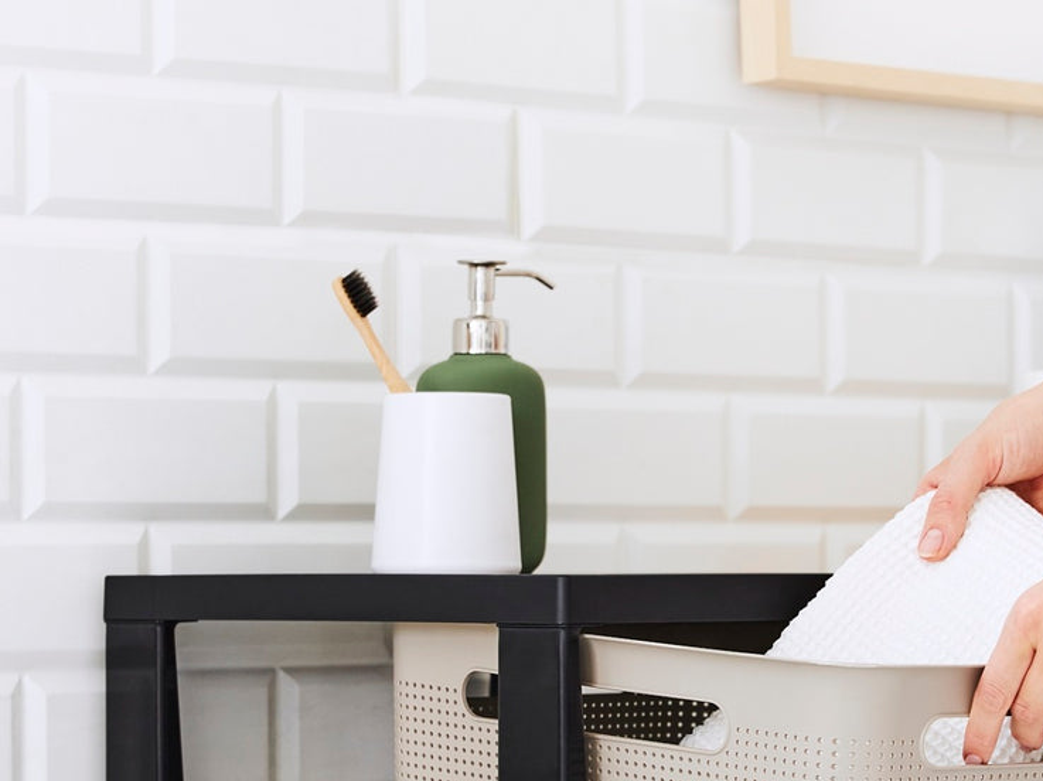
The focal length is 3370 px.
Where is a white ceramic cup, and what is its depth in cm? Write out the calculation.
Pixel: (446, 484)
Opposite edges: (445, 572), (447, 394)
Size in the image = √((447 - 445)² + (572 - 394)²) = 178 px
Physical size ≈ 10.3 cm
Depth = focal length · physical size / size in the image = 3370 · 10.3 / 178 = 195.0 cm
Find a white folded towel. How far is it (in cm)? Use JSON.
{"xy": [934, 613], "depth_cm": 178.3}
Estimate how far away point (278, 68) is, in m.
2.069
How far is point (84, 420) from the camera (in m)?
2.017
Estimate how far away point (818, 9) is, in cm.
223.5
